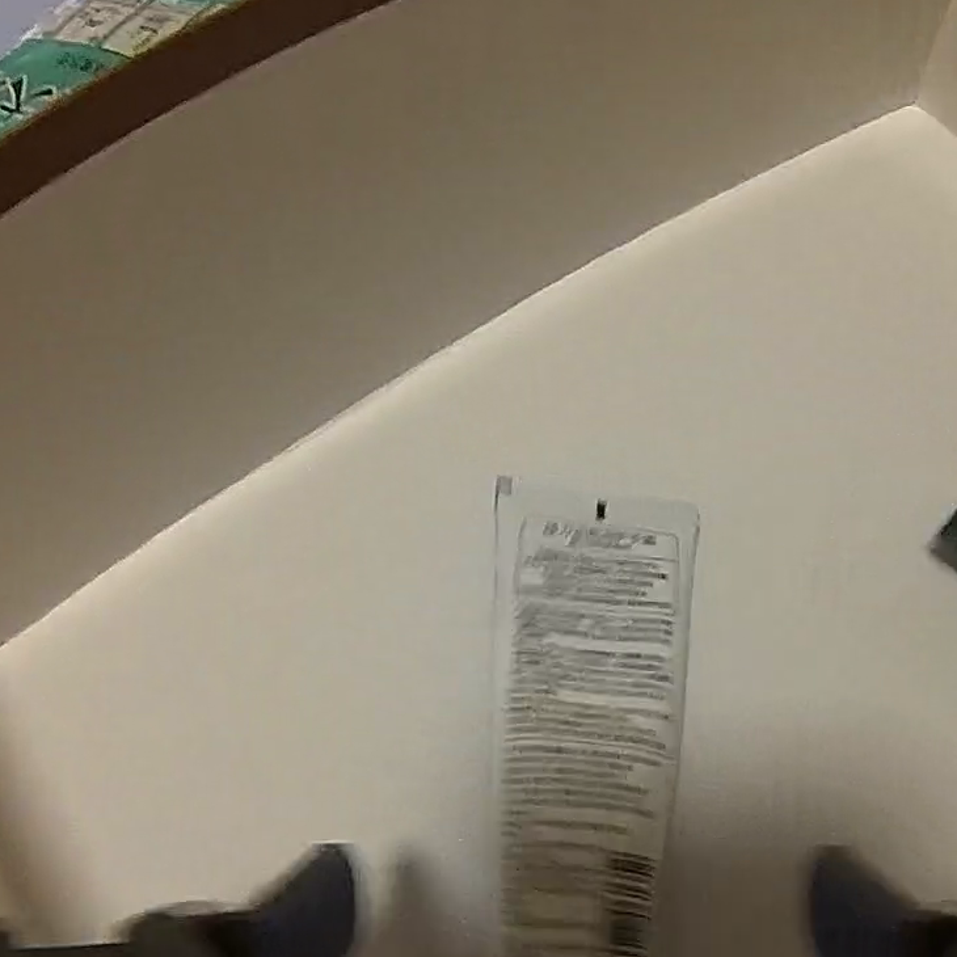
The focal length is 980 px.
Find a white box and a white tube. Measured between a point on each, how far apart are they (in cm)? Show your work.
White box: at (292, 224), depth ≈ 17.0 cm
White tube: at (594, 709), depth ≈ 19.5 cm
Gap across the image ≈ 11.0 cm
Depth gap = 19.5 − 17.0 = 2.5 cm
Straight-line distance = √(gap across the image² + depth gap²) = √(11.0² + 2.5²) = 11.3 cm
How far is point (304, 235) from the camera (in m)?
0.17
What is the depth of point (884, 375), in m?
0.24
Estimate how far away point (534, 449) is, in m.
0.23
